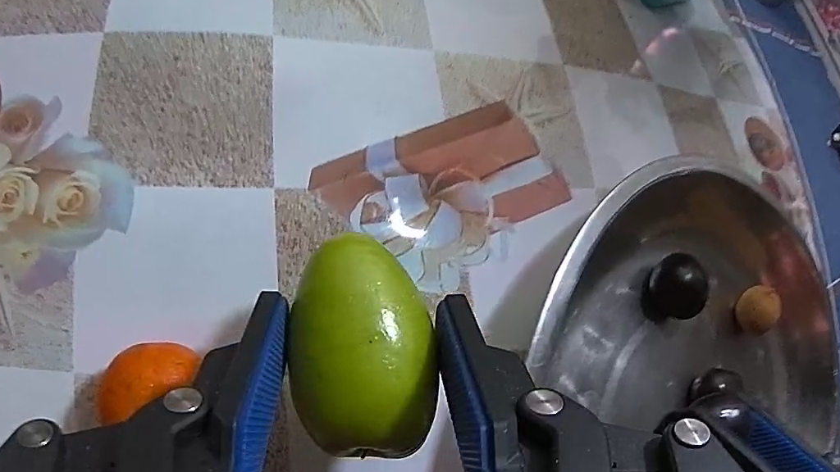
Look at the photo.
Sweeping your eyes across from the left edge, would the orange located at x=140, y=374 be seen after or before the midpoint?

Before.

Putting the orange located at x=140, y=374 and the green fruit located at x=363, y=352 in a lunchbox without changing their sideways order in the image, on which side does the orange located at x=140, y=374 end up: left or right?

Left.

